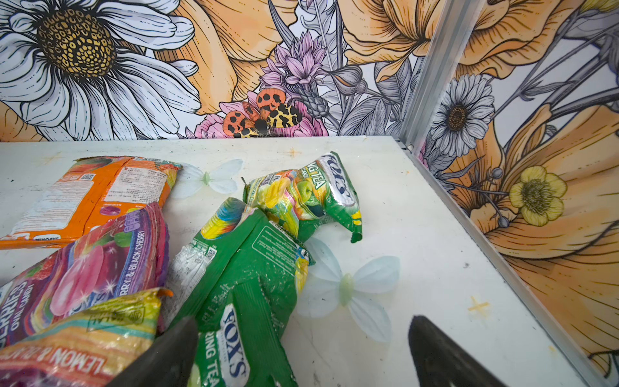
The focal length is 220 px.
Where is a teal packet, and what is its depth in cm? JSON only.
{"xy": [241, 247], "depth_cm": 17.1}
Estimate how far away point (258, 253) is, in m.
0.170
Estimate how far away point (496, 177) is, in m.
0.306
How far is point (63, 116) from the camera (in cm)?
37.9
